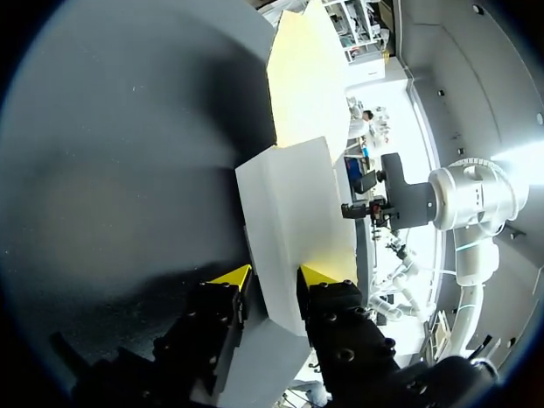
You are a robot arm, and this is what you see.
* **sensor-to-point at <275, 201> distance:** 0.121 m
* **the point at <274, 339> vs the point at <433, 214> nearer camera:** The point at <274, 339>
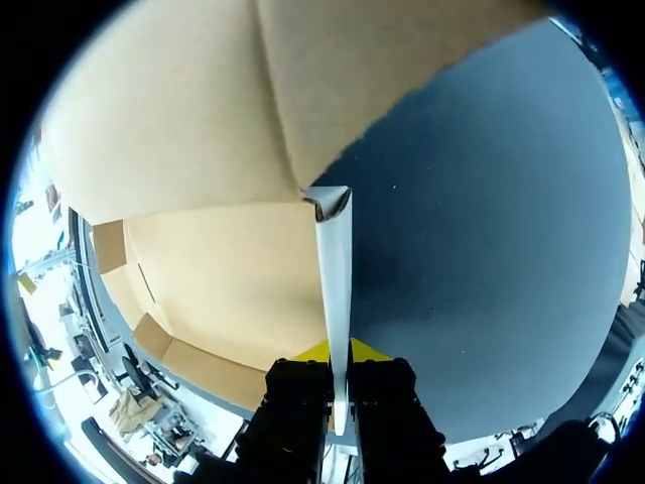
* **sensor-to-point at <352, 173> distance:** 0.128 m
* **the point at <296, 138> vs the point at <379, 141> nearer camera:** The point at <296, 138>
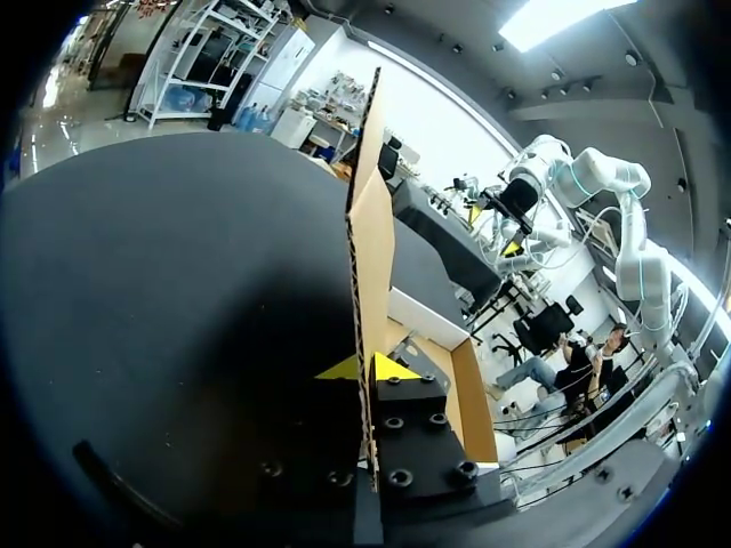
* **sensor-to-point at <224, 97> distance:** 2.288 m
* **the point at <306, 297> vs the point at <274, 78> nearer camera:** The point at <306, 297>
